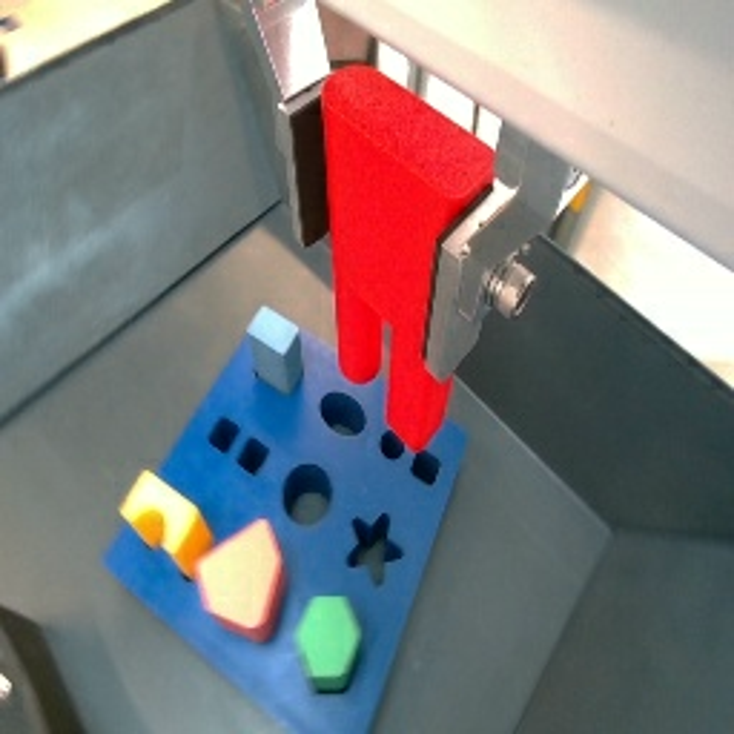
Prompt: Is pixel 153,620 nearer the camera than pixel 256,239, or is it the reverse?
Response: pixel 153,620

Prompt: Is pixel 205,440 nearer the camera than pixel 597,695, or is it the reverse?
Response: pixel 597,695

Prompt: Is pixel 537,382 nearer the camera than pixel 417,170, or is it the reverse?
Response: pixel 417,170

Prompt: Give me the depth of pixel 437,620. [centimetres]
Response: 38.8 cm

Prompt: How long would a straight line from pixel 537,382 to pixel 417,170 be in centimetres?
Response: 35.9 cm

Prompt: What's the length of the vector from pixel 153,620 to pixel 437,620 in centimetres?
Response: 24.6 cm

Prompt: Estimate, in the real 3D scene, the distance from pixel 597,695 to pixel 256,239. [centimetres]
Response: 50.1 cm

